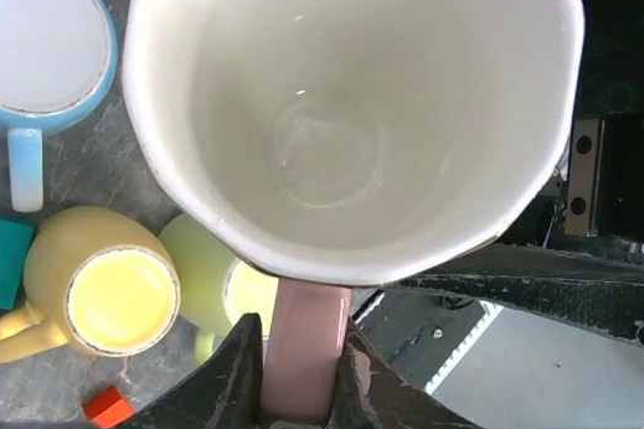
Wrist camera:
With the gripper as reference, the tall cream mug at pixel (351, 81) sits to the right.
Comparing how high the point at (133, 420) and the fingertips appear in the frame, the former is lower.
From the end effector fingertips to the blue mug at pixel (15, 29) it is 19.2cm.
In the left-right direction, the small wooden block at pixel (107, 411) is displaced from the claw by 12.5cm left.
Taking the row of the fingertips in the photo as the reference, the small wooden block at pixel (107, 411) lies below it.
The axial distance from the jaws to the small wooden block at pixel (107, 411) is 6.0cm.
